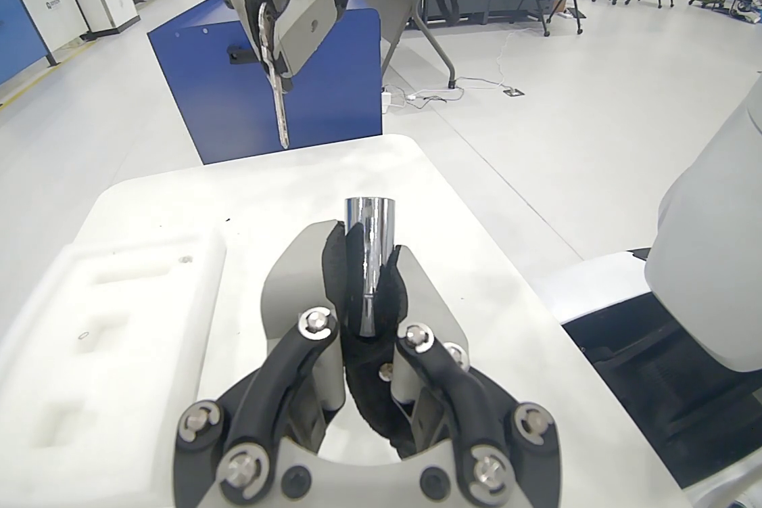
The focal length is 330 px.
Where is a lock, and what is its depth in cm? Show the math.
Position in the image: (368, 250)
Endpoints: (369, 197), (369, 337)
Size in the image = 337 - 197 = 140 px
True size ≈ 5.0 cm
Depth = focal length * true size / size in the image = 330 * 5.0 / 140 = 11.8 cm
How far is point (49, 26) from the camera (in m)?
3.748
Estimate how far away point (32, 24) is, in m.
3.382
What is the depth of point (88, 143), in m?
2.126
